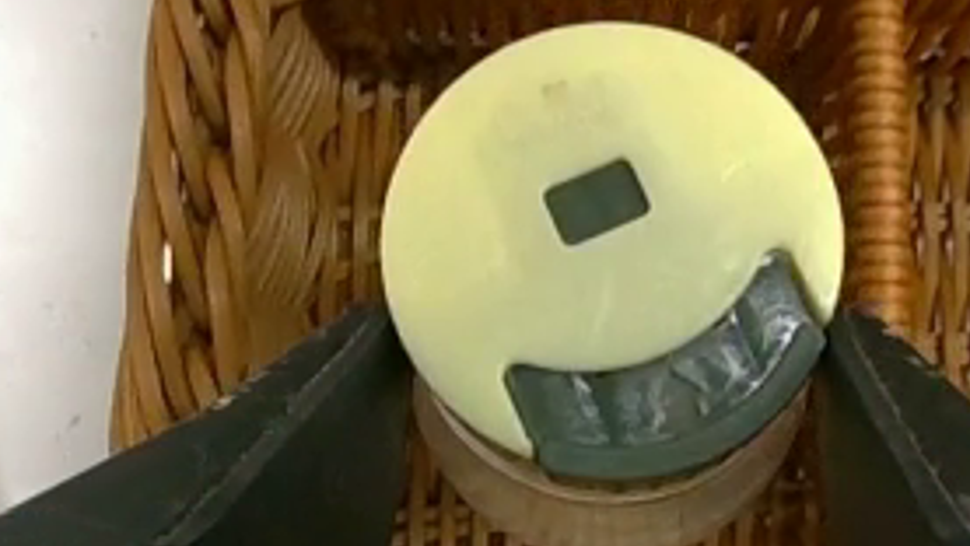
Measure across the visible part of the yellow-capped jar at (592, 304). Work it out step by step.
True size ~ 5.9 cm
Edges: (519, 537), (679, 33)
Size in pixels = sqrt((679 - 519)**2 + (537 - 33)**2) = 529 px
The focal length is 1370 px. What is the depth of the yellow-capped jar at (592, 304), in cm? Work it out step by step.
Depth = focal length * true size / size in pixels = 1370 * 5.9 / 529 = 15.3 cm
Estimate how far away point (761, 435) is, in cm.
13.7
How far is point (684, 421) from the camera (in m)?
0.14
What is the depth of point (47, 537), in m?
0.08
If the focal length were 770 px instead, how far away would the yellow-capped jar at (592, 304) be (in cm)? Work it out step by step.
Depth = focal length * true size / size in pixels = 770 * 5.9 / 529 = 8.6 cm
